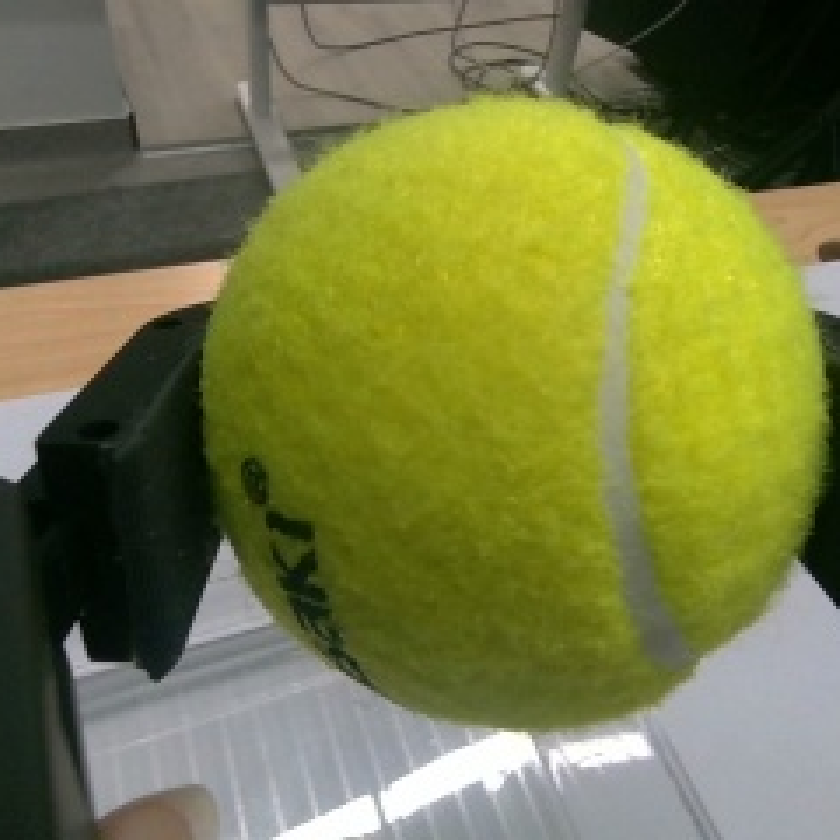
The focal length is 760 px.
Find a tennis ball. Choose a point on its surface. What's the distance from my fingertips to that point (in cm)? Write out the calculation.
Where the fingertips would meet: at (478, 387), depth ≈ 10.8 cm
Tennis ball: at (512, 379), depth ≈ 5.0 cm
Forward = object depth − fingertip depth = 5.0 − 10.8 = -5.8 cm
Right of the fingertips ≈ 0.0 cm
Down from the fingertips ≈ 0.2 cm
Total distance = √(forward² + right² + down²) = √((-5.8)² + 0.0² + 0.2²) = 5.8 cm
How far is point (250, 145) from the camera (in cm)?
177.0
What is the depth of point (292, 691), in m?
0.241
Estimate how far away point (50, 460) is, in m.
0.073
